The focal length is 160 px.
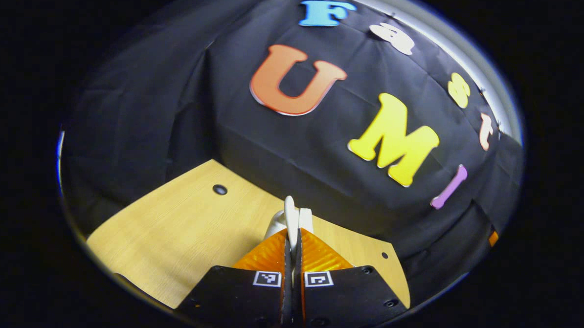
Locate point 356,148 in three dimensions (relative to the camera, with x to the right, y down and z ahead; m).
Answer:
(0.219, -0.058, 0.490)

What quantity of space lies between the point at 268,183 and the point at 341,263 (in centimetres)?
51.4

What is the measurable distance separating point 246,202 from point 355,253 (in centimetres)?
47.9

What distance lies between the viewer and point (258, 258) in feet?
0.286

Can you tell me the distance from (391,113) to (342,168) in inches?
11.39

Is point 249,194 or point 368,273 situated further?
point 249,194

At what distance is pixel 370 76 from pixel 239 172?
0.634 m

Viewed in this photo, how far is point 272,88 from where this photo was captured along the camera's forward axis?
1.502 feet

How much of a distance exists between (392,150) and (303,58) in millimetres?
484

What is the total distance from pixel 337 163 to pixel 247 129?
33.6 centimetres

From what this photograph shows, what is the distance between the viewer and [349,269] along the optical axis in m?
0.063

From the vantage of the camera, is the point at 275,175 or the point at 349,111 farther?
the point at 275,175

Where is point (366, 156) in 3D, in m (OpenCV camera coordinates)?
(0.257, -0.029, 0.494)

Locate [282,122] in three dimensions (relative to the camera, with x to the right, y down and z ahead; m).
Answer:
(-0.032, -0.155, 0.492)

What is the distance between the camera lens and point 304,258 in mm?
88

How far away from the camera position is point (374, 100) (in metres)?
0.431

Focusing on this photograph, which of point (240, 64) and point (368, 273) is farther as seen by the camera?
point (240, 64)

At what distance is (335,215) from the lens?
603 mm

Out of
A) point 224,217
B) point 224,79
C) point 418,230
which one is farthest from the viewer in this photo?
point 418,230

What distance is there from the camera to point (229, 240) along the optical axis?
1.056ft

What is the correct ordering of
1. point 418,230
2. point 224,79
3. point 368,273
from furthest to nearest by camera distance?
point 418,230 > point 224,79 > point 368,273

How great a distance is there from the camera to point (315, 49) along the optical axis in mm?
397

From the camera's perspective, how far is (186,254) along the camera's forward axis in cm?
21.9
